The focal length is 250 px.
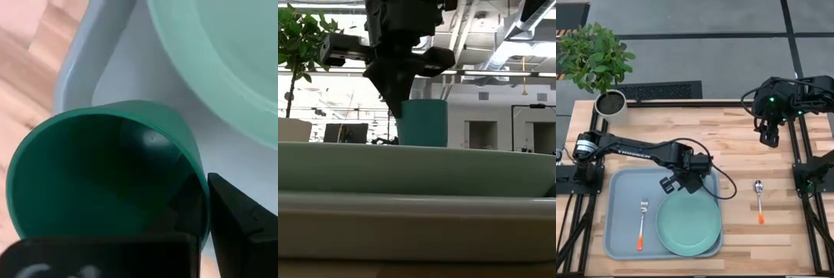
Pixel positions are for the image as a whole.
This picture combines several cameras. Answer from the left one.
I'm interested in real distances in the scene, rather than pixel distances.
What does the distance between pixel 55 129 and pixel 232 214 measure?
3.01 inches

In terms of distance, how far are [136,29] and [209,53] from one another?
0.061 metres

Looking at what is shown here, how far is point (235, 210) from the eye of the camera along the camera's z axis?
6.7cm

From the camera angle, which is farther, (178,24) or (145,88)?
(145,88)

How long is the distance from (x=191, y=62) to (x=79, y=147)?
8.8cm

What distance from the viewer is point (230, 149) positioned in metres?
0.189

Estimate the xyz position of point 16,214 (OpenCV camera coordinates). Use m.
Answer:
(-0.046, 0.029, 0.104)

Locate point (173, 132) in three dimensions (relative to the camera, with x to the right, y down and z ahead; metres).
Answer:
(0.013, -0.002, 0.090)

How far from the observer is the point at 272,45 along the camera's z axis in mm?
160

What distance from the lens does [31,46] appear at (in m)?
0.224

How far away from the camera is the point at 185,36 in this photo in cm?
16.2

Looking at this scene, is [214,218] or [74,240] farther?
[214,218]

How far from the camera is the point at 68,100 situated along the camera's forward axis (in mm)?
206

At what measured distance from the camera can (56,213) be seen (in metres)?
0.118

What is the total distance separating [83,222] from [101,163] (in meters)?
0.038

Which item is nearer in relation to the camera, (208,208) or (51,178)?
(208,208)

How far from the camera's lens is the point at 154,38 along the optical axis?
18.8 centimetres
